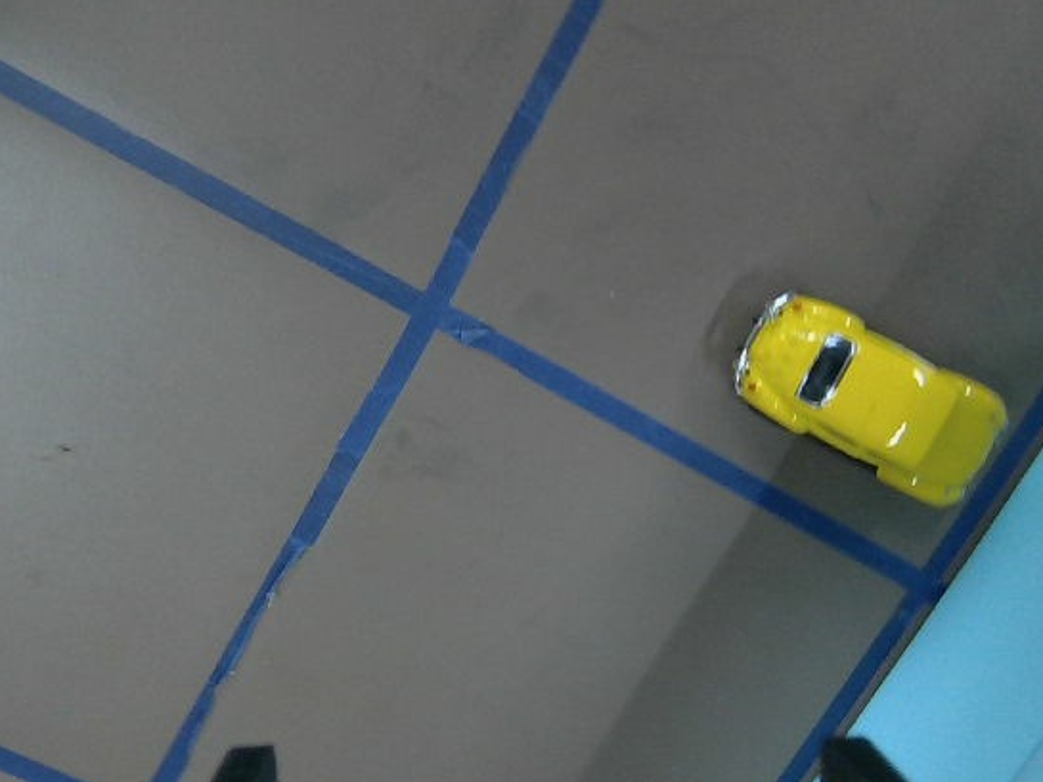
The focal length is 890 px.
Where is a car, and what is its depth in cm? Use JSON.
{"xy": [827, 377], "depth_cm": 31.5}
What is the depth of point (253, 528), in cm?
34.4
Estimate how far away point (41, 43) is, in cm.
29.6
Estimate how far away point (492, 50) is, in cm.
30.8
